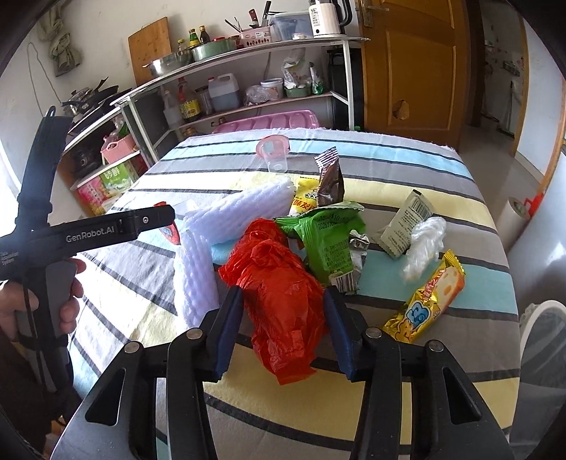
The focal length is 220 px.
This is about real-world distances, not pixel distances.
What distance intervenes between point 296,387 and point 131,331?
153 mm

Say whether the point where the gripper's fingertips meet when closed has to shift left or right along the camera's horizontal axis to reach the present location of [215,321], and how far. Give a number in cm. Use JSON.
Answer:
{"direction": "left", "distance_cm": 2.9}

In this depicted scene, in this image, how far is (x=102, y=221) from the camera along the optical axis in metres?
0.103

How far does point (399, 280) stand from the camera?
0.151 meters

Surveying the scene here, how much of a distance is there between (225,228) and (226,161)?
182 millimetres

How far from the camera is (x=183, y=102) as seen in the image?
956mm

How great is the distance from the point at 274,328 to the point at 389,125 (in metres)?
1.285

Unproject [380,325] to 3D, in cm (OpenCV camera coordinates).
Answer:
(6.8, 6.1, 13.2)

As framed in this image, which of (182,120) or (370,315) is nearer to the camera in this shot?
(370,315)

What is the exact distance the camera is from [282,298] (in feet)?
0.342

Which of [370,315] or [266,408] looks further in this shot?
[370,315]

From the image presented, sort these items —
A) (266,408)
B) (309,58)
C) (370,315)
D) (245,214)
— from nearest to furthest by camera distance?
(266,408) < (370,315) < (245,214) < (309,58)

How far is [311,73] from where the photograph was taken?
3.066ft

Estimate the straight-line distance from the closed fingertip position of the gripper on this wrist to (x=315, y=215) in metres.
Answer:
0.055

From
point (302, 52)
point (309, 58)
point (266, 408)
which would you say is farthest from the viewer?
point (309, 58)

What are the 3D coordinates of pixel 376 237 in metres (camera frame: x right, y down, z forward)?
(0.084, -0.001, 0.182)

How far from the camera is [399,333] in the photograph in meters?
0.110

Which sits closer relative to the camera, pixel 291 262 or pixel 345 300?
pixel 291 262

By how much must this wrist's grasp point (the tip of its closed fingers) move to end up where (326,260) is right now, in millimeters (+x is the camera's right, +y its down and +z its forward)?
(27, -22, 8)

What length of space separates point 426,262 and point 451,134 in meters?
1.534

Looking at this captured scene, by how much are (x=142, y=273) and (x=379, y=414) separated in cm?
23.8

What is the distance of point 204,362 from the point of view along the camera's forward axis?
0.065 metres

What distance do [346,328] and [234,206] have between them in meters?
0.147

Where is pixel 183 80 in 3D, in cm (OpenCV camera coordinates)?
(-55.1, -87.6, 88.2)

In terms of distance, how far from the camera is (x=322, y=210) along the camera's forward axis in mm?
136

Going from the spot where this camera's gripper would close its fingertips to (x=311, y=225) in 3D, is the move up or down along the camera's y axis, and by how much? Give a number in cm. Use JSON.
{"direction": "up", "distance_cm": 4.4}

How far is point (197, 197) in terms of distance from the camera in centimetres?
27.2
